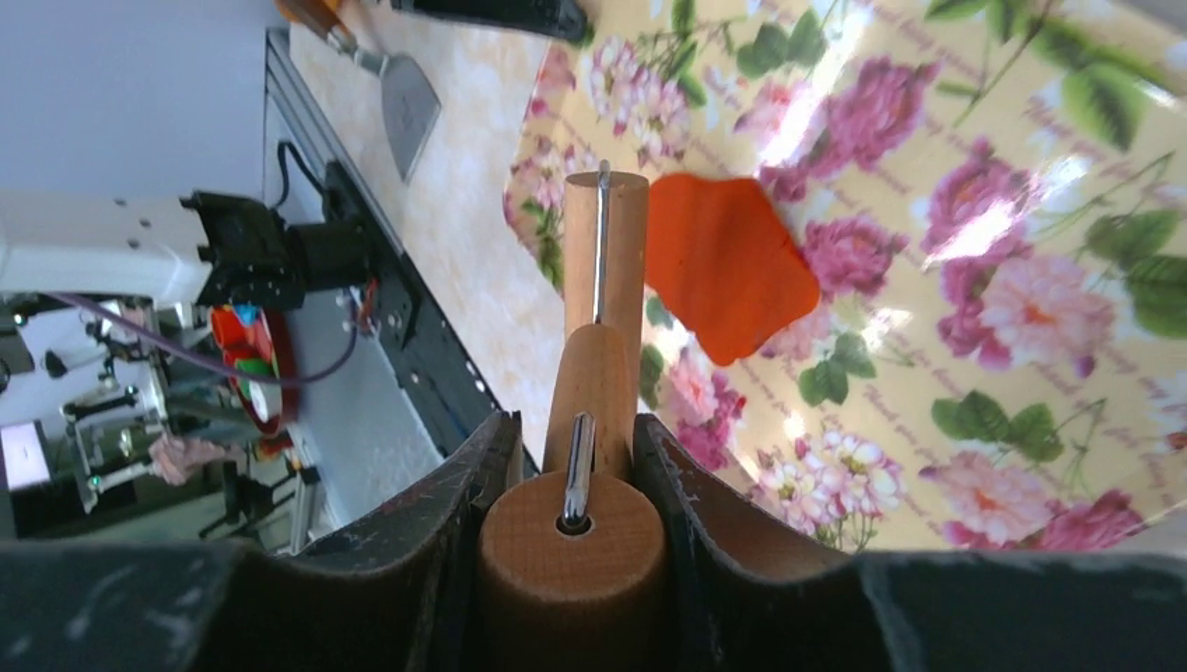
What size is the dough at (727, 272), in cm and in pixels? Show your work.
Real size: about 8.6 cm
Edge pixels: (666, 175), (768, 337)
Apparent size = sqrt((768 - 666)^2 + (337 - 175)^2) = 191 px
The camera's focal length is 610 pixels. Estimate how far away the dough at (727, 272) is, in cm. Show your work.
Depth = focal length * real size / apparent size = 610 * 8.6 / 191 = 27.5 cm
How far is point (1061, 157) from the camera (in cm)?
16.9
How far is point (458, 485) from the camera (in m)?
0.091
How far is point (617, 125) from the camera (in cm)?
29.2
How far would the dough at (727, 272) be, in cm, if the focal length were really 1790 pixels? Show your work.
Depth = focal length * real size / apparent size = 1790 * 8.6 / 191 = 80.6 cm
